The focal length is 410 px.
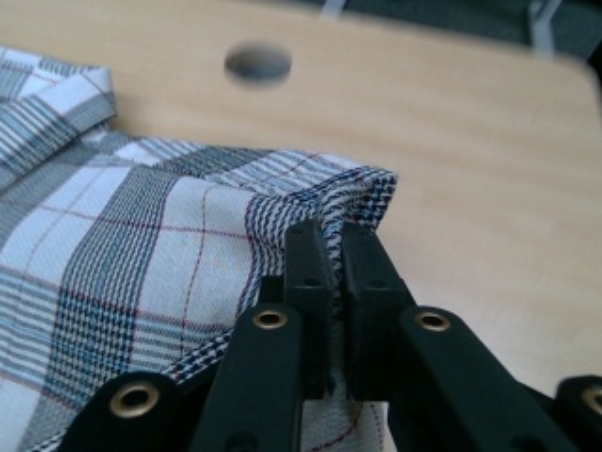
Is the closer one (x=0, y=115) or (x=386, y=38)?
(x=0, y=115)

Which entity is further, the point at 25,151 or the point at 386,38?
the point at 386,38

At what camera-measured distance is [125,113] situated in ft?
0.852

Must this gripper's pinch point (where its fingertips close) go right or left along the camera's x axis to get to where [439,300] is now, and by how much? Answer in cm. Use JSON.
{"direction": "right", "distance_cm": 6.2}

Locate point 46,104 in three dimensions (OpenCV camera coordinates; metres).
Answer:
(-0.140, -0.067, 0.219)

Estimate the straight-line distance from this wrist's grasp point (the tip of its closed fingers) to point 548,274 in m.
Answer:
0.163

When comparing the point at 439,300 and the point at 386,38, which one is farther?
the point at 386,38

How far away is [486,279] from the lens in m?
0.213

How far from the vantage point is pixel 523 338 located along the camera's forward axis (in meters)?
0.196

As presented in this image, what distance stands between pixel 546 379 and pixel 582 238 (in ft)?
0.297

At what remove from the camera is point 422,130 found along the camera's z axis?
270 mm

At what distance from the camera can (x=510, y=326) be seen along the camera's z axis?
0.654 ft

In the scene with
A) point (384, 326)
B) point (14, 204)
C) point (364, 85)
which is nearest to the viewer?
point (384, 326)

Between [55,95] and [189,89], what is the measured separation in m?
0.084

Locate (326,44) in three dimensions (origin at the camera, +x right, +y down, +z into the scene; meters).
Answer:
(0.019, -0.141, 0.316)

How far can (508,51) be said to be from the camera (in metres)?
0.327

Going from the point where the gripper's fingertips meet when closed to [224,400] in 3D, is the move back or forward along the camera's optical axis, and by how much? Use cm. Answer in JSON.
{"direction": "back", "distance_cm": 6.0}

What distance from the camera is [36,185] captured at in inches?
8.20

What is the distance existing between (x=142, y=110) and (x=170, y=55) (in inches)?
2.37

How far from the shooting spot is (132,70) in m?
0.283

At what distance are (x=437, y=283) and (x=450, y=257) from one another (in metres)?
0.019

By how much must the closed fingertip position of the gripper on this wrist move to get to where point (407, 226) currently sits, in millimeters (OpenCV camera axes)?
(52, -6, 115)

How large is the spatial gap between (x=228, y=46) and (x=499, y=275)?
24.3 centimetres

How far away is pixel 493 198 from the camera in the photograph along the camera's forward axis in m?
0.242

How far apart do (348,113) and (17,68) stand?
20.5 cm

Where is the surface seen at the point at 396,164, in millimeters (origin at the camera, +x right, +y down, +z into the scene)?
(58, -37, 252)

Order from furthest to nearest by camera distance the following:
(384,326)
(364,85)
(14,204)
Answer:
1. (364,85)
2. (14,204)
3. (384,326)
